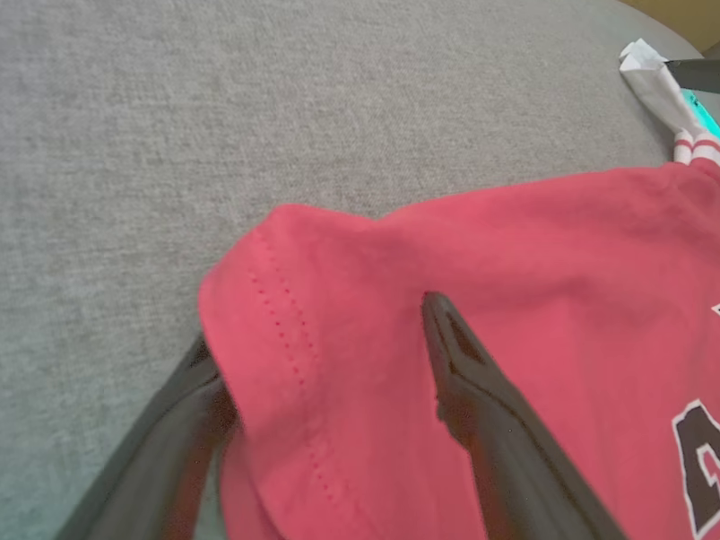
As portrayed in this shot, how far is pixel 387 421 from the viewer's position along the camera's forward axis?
101 mm

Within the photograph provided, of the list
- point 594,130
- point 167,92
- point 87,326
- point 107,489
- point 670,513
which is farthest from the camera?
point 594,130

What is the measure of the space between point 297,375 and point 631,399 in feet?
0.40

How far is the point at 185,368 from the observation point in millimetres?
79

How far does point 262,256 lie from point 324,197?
3.6 centimetres

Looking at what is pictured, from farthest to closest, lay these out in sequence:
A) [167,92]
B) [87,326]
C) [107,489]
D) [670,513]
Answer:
[670,513] → [167,92] → [87,326] → [107,489]

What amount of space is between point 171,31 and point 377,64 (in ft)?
0.23

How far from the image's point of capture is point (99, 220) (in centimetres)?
9.0

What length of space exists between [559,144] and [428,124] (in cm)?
7.5

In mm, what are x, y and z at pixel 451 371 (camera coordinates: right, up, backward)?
(17, -20, -85)

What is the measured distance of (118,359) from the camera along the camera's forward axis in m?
0.08

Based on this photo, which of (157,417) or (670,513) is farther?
(670,513)

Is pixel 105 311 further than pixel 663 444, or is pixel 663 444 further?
pixel 663 444

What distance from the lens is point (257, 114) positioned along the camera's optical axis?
4.76 inches

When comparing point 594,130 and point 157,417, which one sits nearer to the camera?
point 157,417

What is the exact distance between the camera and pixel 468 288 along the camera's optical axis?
125 millimetres

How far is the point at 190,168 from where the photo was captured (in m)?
0.10

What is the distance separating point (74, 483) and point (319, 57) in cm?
13.3

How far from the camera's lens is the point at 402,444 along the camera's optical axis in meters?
0.10

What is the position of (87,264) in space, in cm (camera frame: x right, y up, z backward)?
(-5.5, 0.1, -8.5)

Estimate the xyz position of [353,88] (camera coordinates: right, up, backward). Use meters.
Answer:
(-0.002, 0.060, -0.144)

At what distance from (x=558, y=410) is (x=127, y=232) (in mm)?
122

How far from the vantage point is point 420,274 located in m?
0.12
